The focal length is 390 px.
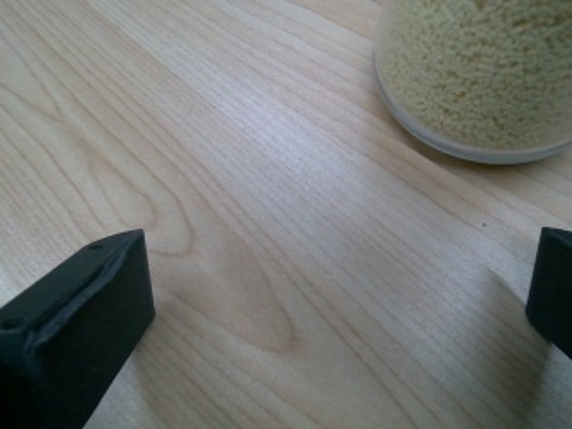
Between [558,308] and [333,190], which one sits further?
[333,190]

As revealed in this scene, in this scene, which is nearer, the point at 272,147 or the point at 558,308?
the point at 558,308

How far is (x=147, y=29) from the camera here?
196mm

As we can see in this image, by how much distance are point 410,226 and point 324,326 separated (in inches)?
1.91

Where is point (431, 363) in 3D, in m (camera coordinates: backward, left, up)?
(-0.120, -0.046, -0.047)

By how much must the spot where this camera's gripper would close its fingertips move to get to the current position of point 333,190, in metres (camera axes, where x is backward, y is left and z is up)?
(-0.038, -0.005, 0.018)

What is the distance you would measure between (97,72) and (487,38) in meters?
0.165

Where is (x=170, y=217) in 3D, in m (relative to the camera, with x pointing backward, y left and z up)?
(-0.148, 0.043, -0.001)

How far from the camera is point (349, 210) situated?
0.145 metres

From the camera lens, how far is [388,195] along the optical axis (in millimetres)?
147

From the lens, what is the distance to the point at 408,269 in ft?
0.439

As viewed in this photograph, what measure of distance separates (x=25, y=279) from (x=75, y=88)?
0.090 metres

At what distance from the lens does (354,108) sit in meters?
0.167

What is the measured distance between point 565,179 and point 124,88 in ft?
0.625

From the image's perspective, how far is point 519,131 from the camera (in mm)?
127

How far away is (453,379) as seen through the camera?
117mm

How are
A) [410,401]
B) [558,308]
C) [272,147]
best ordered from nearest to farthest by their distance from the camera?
[558,308], [410,401], [272,147]

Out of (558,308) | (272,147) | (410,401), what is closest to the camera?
(558,308)

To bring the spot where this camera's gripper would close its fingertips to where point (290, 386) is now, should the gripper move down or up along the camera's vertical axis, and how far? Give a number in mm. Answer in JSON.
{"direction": "down", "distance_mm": 45}

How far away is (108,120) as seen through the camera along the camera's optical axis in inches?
6.71

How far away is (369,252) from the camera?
0.450 ft

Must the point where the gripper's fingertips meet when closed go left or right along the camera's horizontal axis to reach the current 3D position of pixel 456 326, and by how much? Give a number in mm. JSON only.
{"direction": "right", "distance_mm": 43}

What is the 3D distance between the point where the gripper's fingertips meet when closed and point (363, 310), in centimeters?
3.1

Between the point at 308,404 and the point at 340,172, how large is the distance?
0.275 ft

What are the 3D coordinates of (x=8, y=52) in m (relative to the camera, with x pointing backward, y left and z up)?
(-0.193, 0.135, 0.079)

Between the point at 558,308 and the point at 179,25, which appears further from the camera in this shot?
the point at 179,25
